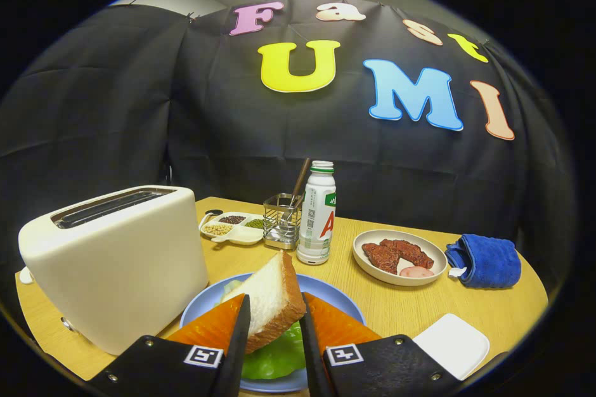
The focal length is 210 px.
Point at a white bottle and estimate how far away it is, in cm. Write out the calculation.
Pixel: (318, 215)
Edges: (302, 210), (334, 215)
Apparent size = √((334 − 302)² + (215 − 210)²) = 32 px
Physical size ≈ 5.7 cm
Depth = focal length × physical size ÷ apparent size = 210 × 5.7 ÷ 32 = 37.4 cm
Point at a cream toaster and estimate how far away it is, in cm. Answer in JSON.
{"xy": [118, 262], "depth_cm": 13.4}
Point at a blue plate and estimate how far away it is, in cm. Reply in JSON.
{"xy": [331, 294], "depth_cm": 25.6}
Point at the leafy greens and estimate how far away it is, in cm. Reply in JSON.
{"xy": [276, 357], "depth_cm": 14.2}
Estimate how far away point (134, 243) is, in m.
0.15
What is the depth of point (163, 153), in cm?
84.5
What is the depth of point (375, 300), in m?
0.27
